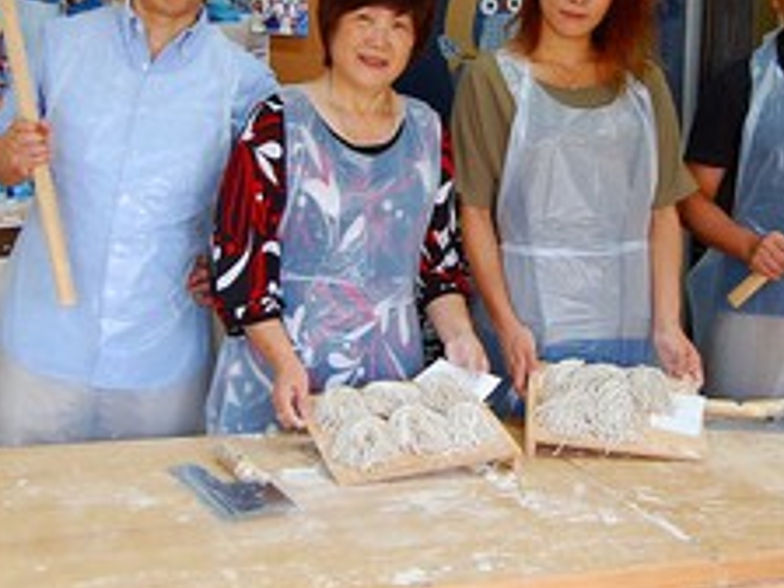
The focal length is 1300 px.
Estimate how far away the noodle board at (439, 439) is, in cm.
181.2
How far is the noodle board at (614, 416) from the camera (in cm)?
194.1
